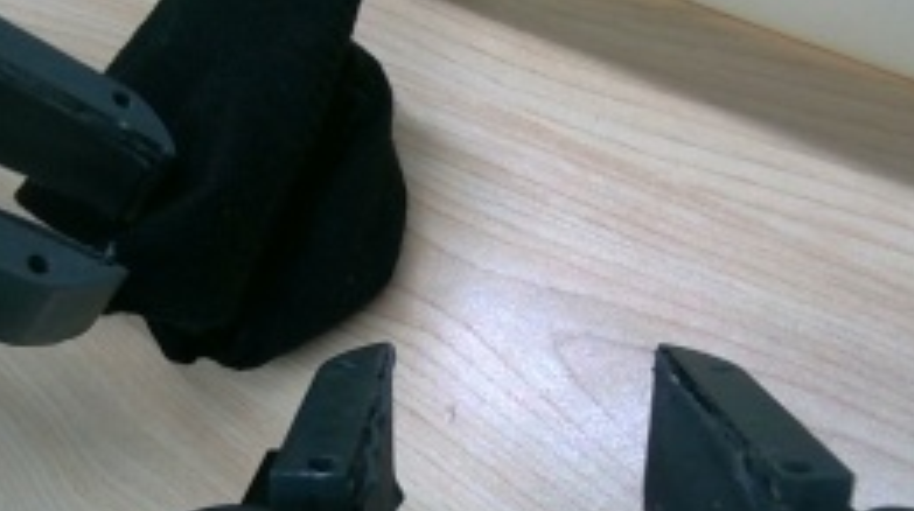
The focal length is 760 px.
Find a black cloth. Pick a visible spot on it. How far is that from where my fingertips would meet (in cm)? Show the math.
Where the fingertips would meet: pixel (517, 400), depth ≈ 11.2 cm
Black cloth: pixel (260, 243), depth ≈ 16.2 cm
Forward = object depth − fingertip depth = 16.2 − 11.2 = 5.0 cm
Right of the fingertips ≈ -5.1 cm
Down from the fingertips ≈ -3.1 cm
Straight-line distance = √(forward² + right² + down²) = √(5.0² + (-5.1)² + (-3.1)²) = 7.8 cm
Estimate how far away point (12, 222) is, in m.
0.112
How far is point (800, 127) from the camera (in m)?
0.163
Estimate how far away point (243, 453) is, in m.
0.168
